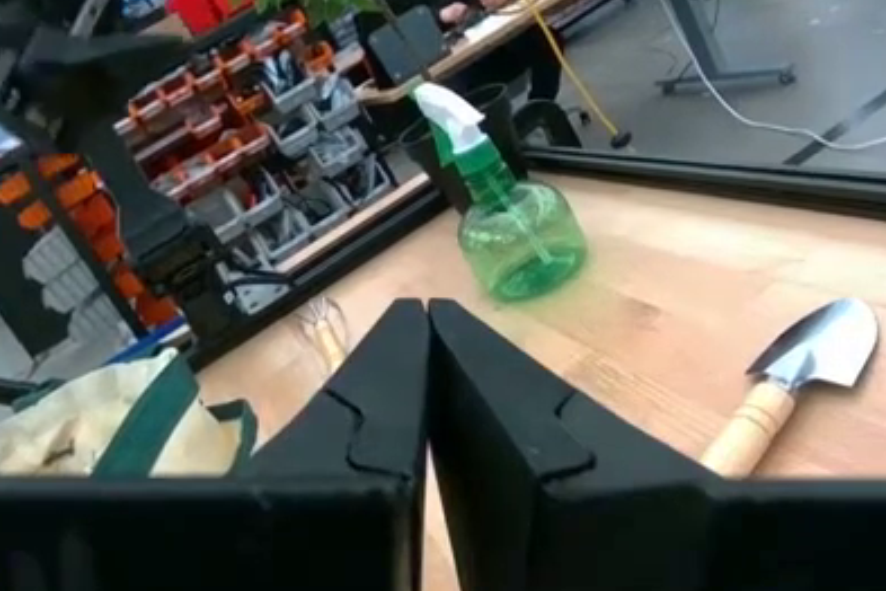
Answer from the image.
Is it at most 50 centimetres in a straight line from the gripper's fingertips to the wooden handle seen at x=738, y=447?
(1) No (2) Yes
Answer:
2
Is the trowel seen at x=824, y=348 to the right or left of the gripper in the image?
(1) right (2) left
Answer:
1
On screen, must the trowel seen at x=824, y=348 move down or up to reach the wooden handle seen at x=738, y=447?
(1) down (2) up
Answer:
1
